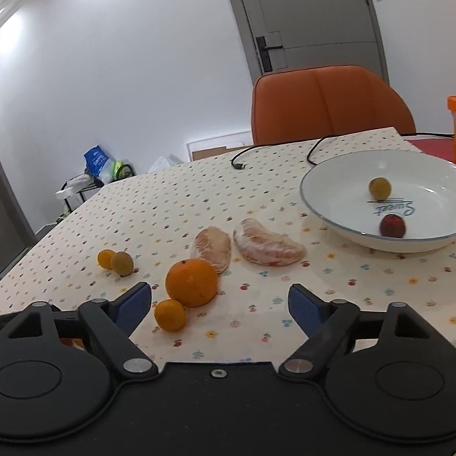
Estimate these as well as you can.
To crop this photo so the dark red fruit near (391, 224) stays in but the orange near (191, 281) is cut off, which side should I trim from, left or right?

left

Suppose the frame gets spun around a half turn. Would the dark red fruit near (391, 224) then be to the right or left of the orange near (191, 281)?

left

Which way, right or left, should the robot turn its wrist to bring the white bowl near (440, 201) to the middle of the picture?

right

